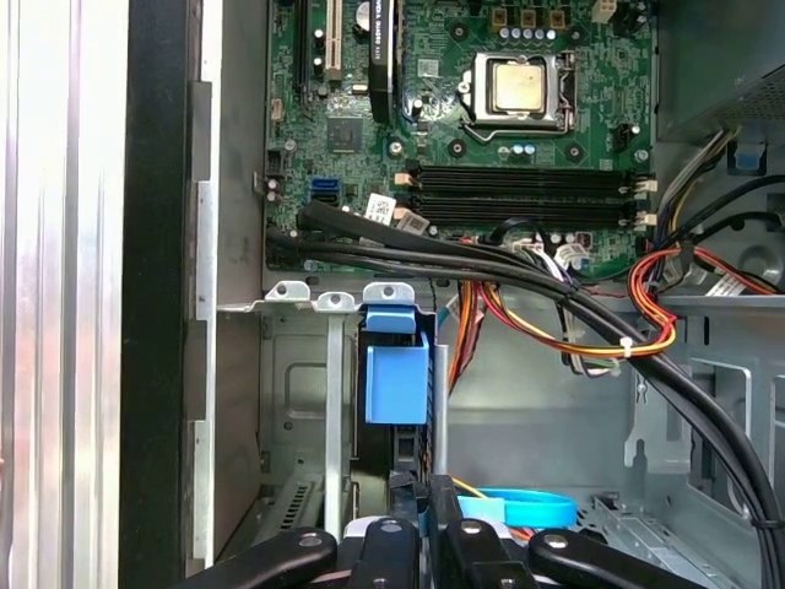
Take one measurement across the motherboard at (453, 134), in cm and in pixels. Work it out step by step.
Actual size ≈ 24.5 cm
Opposite edges: (267, 131), (650, 138)
Apparent size = √((650 - 267)² + (138 - 131)²) = 383 px
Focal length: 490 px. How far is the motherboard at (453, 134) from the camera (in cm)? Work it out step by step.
Depth = focal length × actual size / apparent size = 490 × 24.5 / 383 = 31.3 cm
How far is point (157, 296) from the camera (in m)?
0.147
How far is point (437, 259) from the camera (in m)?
0.235
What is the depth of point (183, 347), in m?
0.148
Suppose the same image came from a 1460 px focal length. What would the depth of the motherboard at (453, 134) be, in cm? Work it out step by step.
Depth = focal length × actual size / apparent size = 1460 × 24.5 / 383 = 93.4 cm
